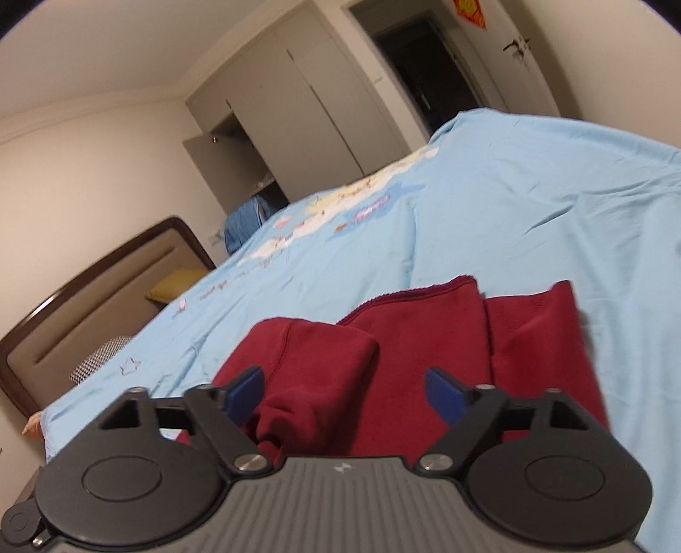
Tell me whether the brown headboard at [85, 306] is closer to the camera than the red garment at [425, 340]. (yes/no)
no
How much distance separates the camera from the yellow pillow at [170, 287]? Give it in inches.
Approximately 71 inches.
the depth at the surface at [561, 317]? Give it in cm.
It's roughly 15 centimeters from the lens.
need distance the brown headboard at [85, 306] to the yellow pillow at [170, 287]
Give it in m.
I get 0.60 meters.
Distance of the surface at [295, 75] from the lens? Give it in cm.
That's 242 centimeters.
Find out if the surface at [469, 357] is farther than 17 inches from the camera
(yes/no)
no
